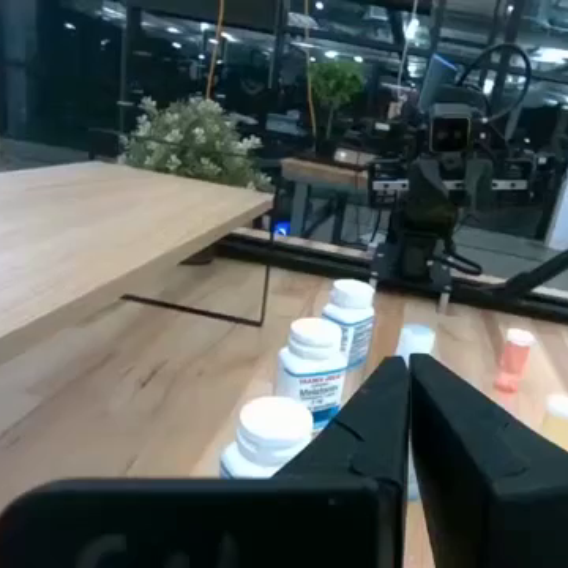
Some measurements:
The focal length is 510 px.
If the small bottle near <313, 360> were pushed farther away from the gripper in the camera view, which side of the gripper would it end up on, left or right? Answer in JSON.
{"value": "left"}
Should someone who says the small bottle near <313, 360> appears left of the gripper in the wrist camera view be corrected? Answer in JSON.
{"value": "no"}
